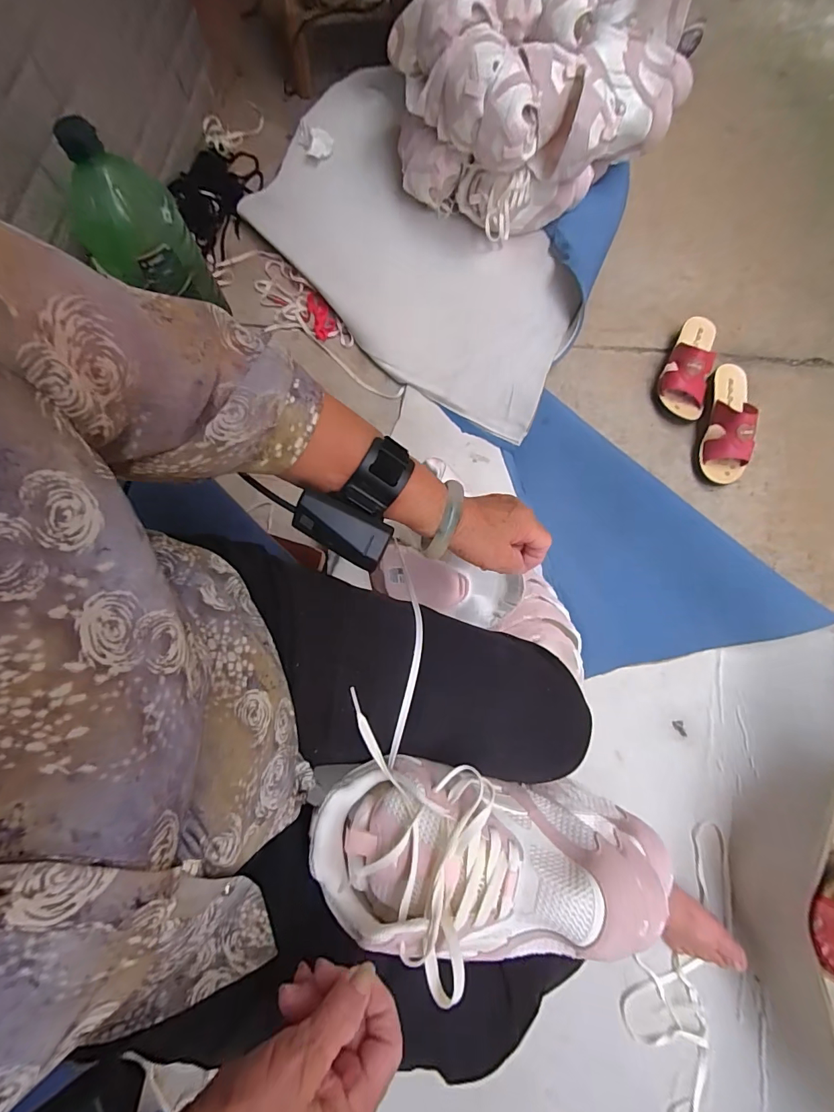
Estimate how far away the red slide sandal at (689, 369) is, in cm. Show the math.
Edge pixels: (699, 316), (674, 417)
Actual size across the line of sight ≈ 19.3 cm
Size in pixels = sqrt((699 - 674)^2 + (417 - 316)^2) = 104 px
Focal length ≈ 450 px
Depth = focal length * actual size / size in pixels = 450 * 19.3 / 104 = 83.5 cm
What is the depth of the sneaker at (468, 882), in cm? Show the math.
Edge pixels: (309, 864), (667, 919)
Actual size across the line of sight ≈ 28.2 cm
Size in pixels = sqrt((667 - 309)^2 + (919 - 864)^2) = 362 px
Depth = focal length * actual size / size in pixels = 450 * 28.2 / 362 = 35.1 cm
